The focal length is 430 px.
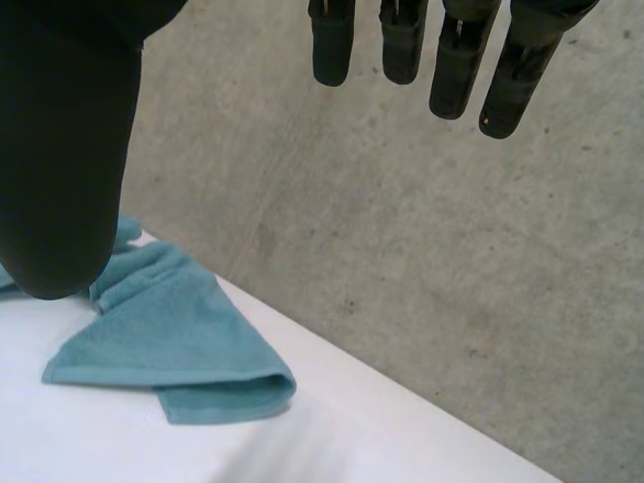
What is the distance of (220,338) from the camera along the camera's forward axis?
52.6 centimetres

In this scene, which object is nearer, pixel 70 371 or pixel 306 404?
pixel 70 371

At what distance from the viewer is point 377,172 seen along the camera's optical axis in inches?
26.86

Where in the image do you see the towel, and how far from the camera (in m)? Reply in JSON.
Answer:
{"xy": [167, 348], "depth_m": 0.467}

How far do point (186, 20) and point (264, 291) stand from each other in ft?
1.62

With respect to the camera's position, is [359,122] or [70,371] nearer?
[70,371]

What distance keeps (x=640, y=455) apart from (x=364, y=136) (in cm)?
61.1

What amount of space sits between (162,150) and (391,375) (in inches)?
22.24

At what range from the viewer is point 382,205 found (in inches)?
26.99

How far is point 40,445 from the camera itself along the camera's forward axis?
0.33 m

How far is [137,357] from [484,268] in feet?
1.60

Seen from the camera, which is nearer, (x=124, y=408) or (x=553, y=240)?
(x=124, y=408)

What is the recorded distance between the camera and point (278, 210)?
735 mm

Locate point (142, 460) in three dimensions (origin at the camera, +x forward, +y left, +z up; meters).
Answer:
(0.353, 0.147, -0.180)

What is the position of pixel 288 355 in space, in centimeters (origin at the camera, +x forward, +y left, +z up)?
(62.8, 4.8, -16.4)

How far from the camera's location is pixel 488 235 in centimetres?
64.8

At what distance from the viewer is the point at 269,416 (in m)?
0.48

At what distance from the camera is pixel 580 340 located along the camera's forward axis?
2.061 ft
